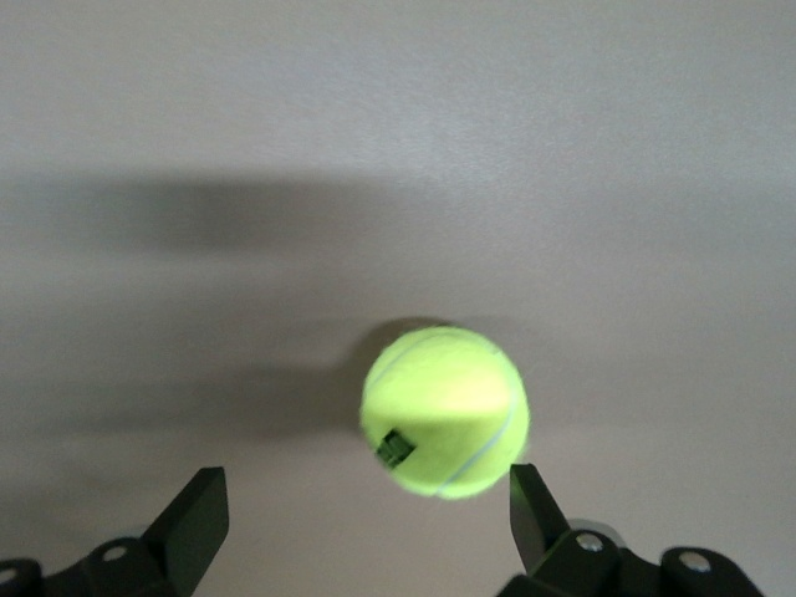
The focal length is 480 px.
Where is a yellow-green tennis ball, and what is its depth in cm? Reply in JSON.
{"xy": [445, 413], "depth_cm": 17.5}
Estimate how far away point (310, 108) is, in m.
0.193
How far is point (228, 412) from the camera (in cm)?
22.0
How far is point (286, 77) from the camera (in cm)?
18.9
